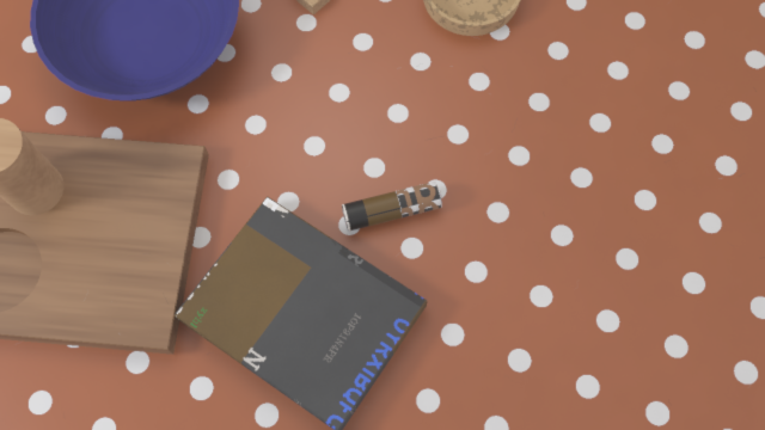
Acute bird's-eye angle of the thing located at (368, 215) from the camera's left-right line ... 15°
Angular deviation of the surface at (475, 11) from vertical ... 90°
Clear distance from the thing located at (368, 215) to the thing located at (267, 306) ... 0.01 metres
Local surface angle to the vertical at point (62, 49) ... 40°
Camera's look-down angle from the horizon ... 70°
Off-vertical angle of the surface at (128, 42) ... 90°
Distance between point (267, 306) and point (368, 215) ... 0.07 metres
